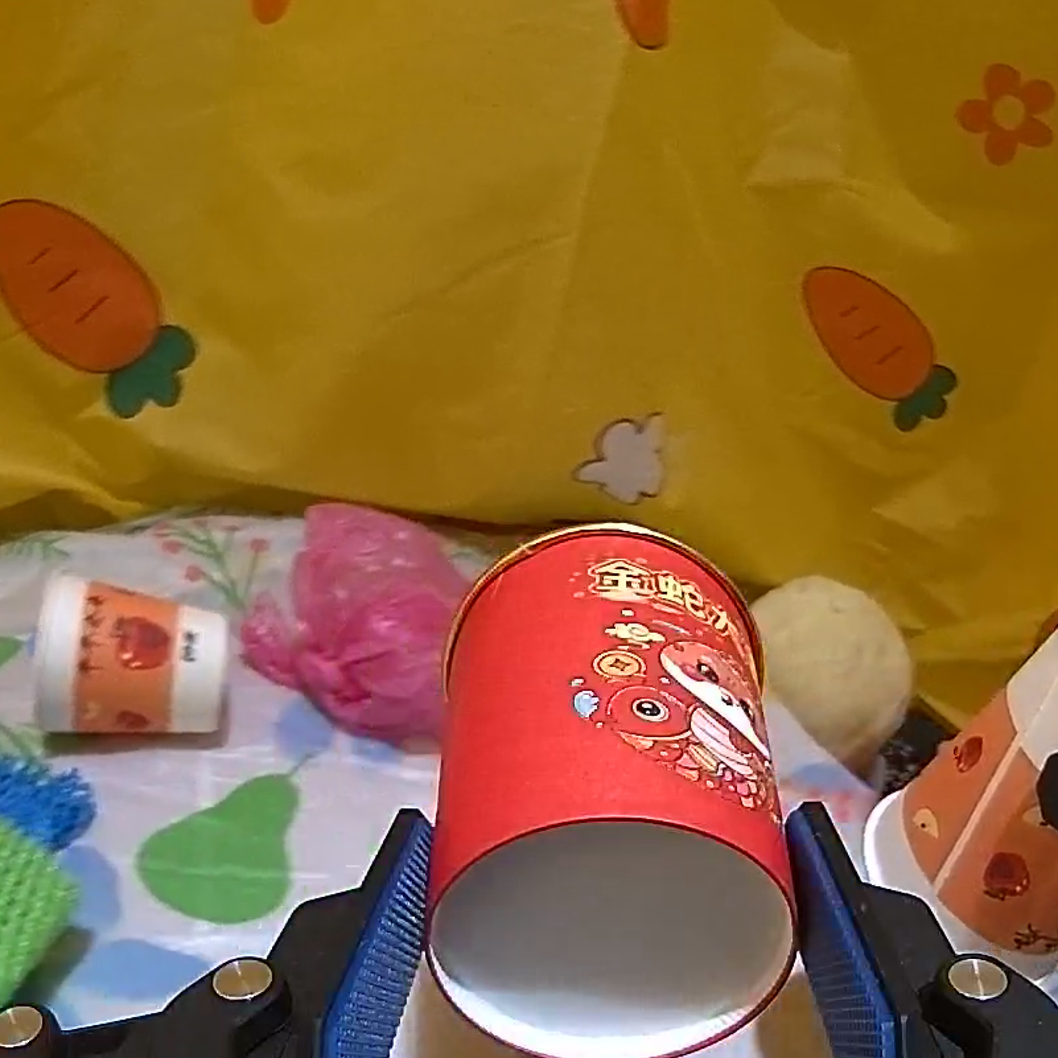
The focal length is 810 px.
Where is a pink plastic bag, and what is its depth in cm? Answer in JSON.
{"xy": [374, 589], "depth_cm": 33.3}
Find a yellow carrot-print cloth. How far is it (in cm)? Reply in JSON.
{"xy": [999, 208], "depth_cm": 52.1}
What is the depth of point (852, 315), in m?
0.56
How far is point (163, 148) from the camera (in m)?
0.34
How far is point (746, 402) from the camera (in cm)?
56.5
